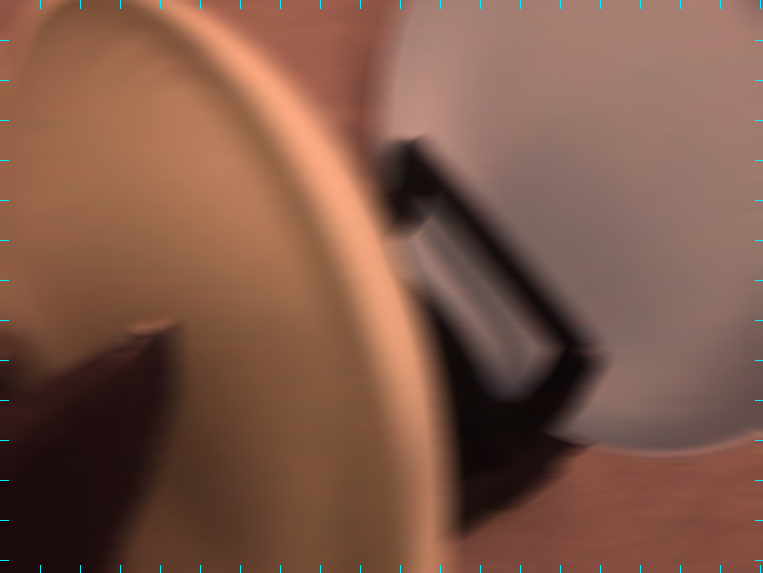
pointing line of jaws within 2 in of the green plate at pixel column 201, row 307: No.
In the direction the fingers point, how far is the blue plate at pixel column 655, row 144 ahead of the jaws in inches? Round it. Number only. 7
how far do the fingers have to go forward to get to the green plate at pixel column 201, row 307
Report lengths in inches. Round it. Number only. 3
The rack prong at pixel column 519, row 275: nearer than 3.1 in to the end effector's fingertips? No.
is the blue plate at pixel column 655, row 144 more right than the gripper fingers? Yes.
